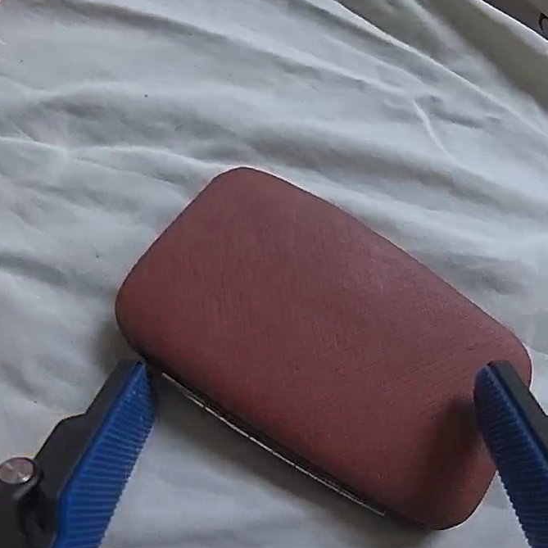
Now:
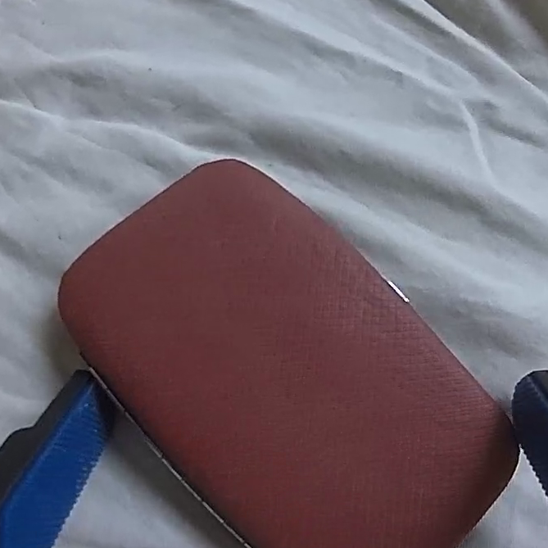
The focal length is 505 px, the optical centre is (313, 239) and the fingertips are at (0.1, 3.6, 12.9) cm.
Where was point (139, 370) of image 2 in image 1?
[213, 358]
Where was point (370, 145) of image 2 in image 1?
[353, 141]
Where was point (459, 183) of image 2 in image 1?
[428, 164]
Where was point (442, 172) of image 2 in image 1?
[414, 156]
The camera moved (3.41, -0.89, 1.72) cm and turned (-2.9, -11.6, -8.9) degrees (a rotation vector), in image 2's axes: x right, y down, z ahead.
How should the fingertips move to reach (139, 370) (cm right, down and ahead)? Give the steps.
Match in image 1: (213, 358)
Lens distortion: significant, but it mostly cancels in the depth
With the camera's turn undone = (213, 358) rotated by (2.9, 11.6, 8.9) degrees = (302, 321)
Disparity in x = 302 - 139 = 163 px
Pixels from centre = 302 - 313 = -11 px
Depth = (focal length * move right - pixels from centre * move ahead) / disparity = (505 * 3.41 - (-11) * 1.72) / 163 = (1722.05 - (-18.92)) / 163 = 1740.97 / 163 = 10.7 cm
Right of the camera ~ -4.0 cm
Down from the camera ~ 3.0 cm
Offset = (right, down, depth) - fingertips = (-4.0, 3.0, 10.7) - (0.1, 3.6, 12.9) = (-4.1, -0.6, -2.2) cm
Between the fingers? maybe
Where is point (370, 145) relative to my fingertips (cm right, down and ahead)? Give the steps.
Match in image 1: (353, 141)
Lens distortion: small
With the camera's turn undone = (353, 141) rotated by (2.9, 11.6, 8.9) degrees = (478, 126)
Disparity in x = 478 - 370 = 108 px
Pixels from centre = 478 - 313 = 165 px
Depth = (focal length * move right - pixels from centre * move ahead) / disparity = (505 * 3.41 - 165 * 1.72) / 108 = (1722.05 - 283.8) / 108 = 1438.25 / 108 = 13.3 cm
Right of the camera = (x - centre x) * depth / focal length = (370 - 313) * 13.3 / 505 = 1.5 cm
Down from the camera = (y - centre y) * depth / focal length = (145 - 239) * 13.3 / 505 = -2.5 cm
Offset = (right, down, depth) - fingertips = (1.5, -2.5, 13.3) - (0.1, 3.6, 12.9) = (1.4, -6.1, 0.4) cm
Between the fingers? no
